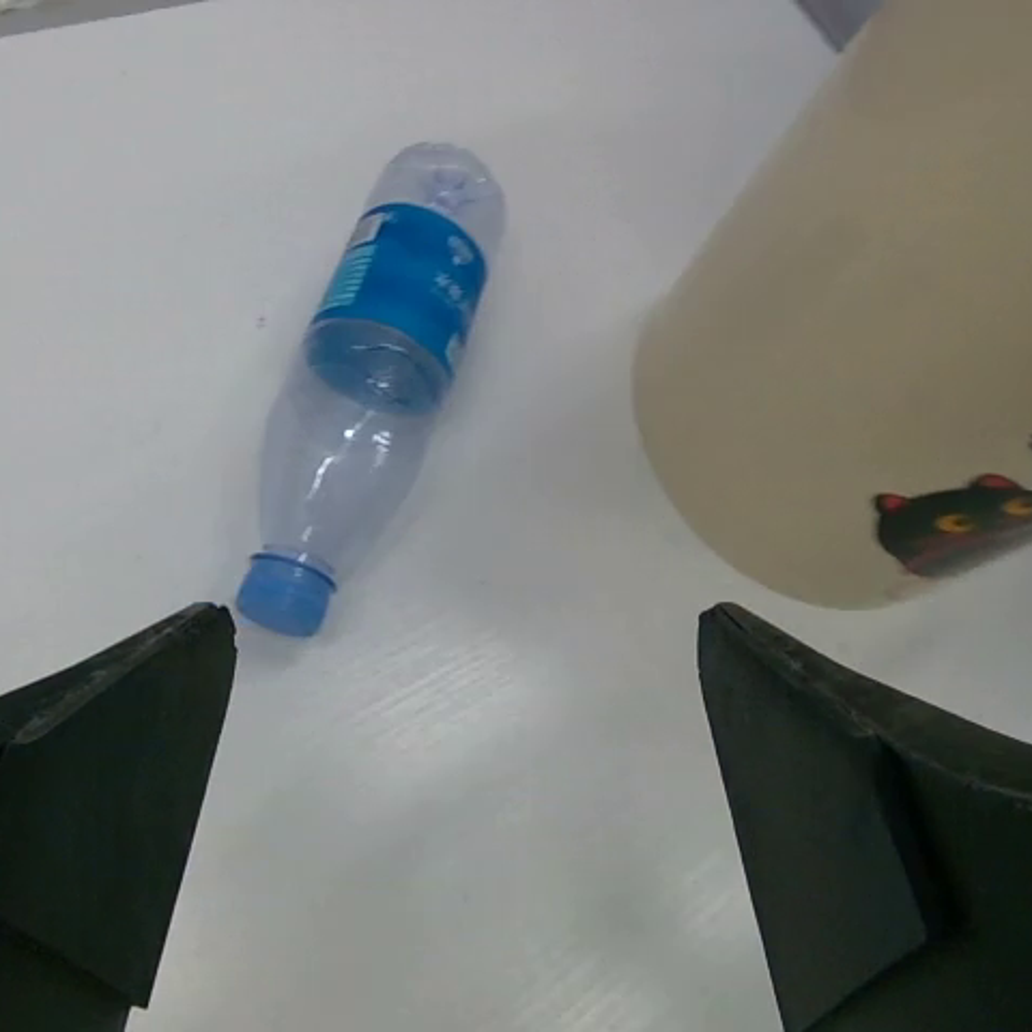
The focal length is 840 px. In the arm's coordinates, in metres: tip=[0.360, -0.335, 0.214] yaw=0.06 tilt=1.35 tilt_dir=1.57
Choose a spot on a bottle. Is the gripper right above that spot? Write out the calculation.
Bottle: at (351, 420)
Where the gripper would land: (354, 786)
Offset right in the picture ≈ -0.016 m
Offset up in the picture ≈ 0.125 m
Picture right, in the arm's axes = (cos(yaw), sin(yaw)) = (cos(0.06), sin(0.06)) = (0.998, 0.060)
Picture up, in the arm's axes = (-sin(yaw), cos(yaw)) = (-0.060, 0.998)
Move = offset right × picture right + offset up × picture up = -0.016 × (0.998, 0.060) + 0.125 × (-0.060, 0.998) = (-0.023, 0.124) m
Target = tip + move = (0.360, -0.335) + (-0.023, 0.124) = (0.337, -0.211) m
Distance to move = √((-0.023)² + 0.124²) = 0.126 m
Lined up (within 0.02 m)? 0.126 ≥ 0.02, so no
